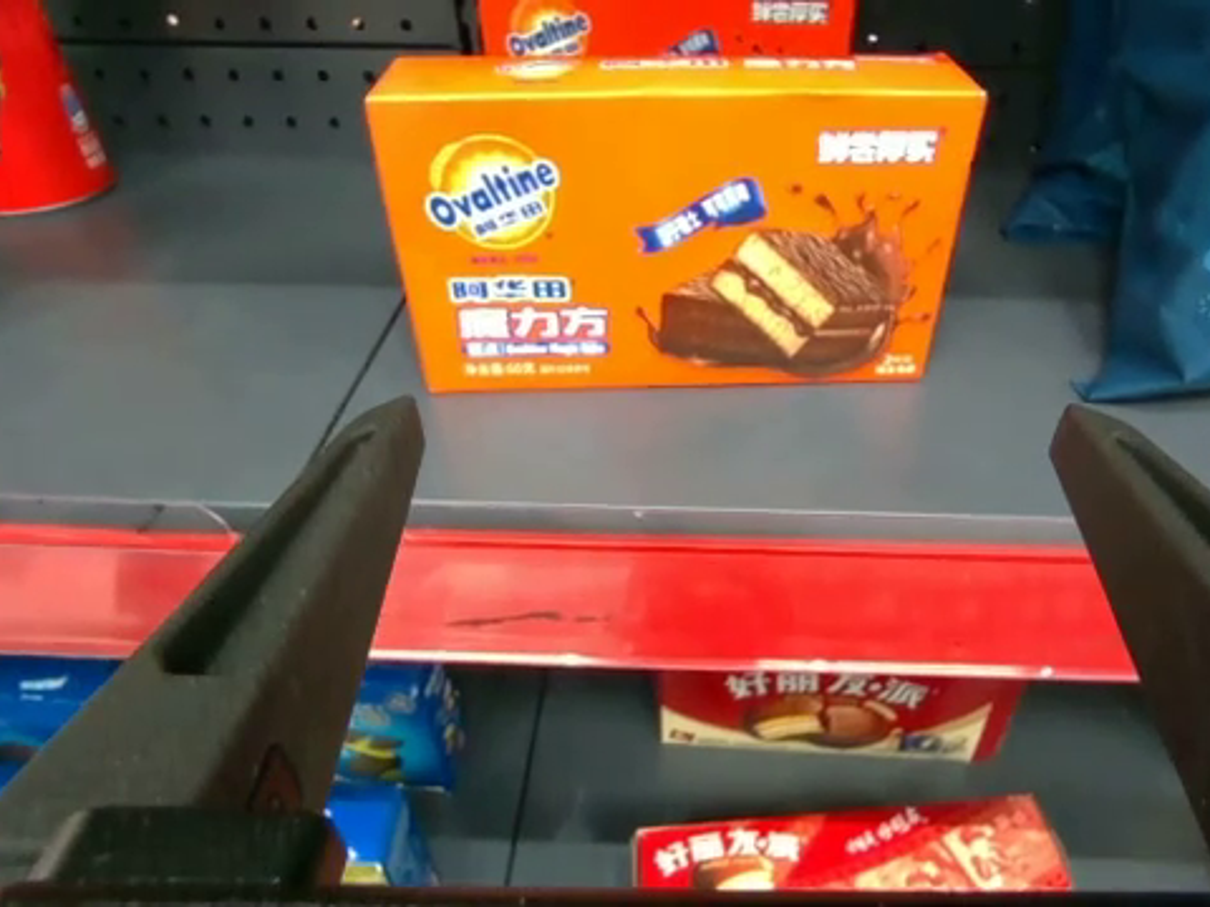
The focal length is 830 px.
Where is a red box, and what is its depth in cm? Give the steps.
Pixel: (976, 845)
Edges: (633, 844), (1057, 844)
Size in the image = 1057 - 633 = 424 px
True size ≈ 25.9 cm
Depth = focal length × true size / size in the image = 830 × 25.9 / 424 = 50.7 cm
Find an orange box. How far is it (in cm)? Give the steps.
Pixel: (674, 215)
Edges: (392, 225), (957, 222)
Size in the image = √((957 - 392)² + (225 - 222)²) = 565 px
True size ≈ 18.5 cm
Depth = focal length × true size / size in the image = 830 × 18.5 / 565 = 27.2 cm
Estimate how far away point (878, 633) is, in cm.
25.8
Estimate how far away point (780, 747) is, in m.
0.66
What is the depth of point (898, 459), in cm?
27.7
